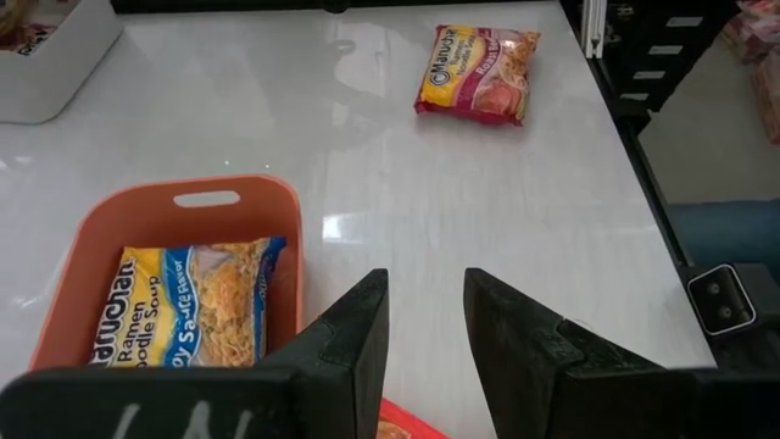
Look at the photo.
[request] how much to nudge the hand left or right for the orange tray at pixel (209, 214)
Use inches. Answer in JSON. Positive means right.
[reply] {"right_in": -5.8}
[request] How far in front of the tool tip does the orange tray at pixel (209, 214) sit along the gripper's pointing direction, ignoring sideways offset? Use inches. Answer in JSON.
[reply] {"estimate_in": 7.1}
